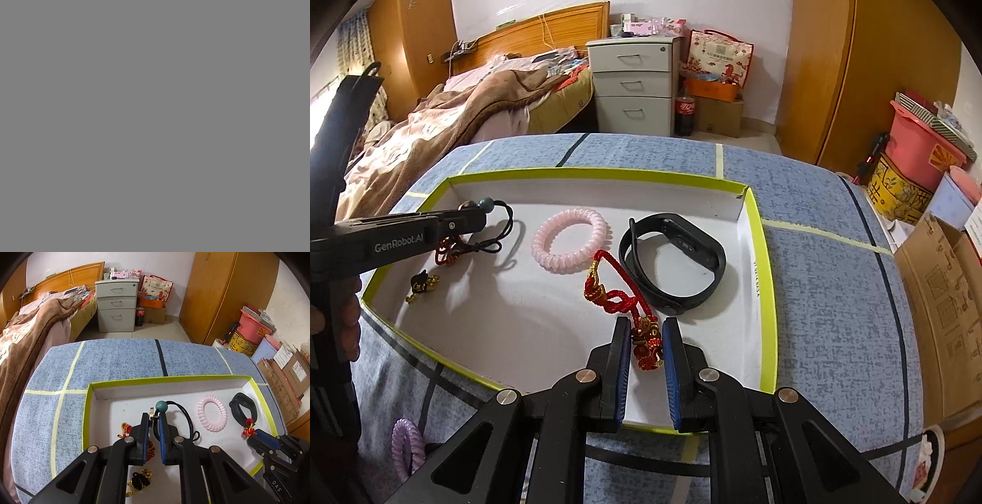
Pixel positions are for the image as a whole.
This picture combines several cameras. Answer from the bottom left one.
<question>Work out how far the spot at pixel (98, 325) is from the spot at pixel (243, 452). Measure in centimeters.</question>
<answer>136.1</answer>
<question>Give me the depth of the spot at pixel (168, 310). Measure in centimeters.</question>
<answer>139.7</answer>
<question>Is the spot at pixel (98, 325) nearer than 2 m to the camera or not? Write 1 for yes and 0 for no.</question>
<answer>1</answer>
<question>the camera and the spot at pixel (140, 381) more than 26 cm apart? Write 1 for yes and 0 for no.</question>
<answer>0</answer>
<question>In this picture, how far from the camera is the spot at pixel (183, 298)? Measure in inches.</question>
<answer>49.5</answer>
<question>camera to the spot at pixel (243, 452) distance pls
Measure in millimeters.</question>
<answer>119</answer>
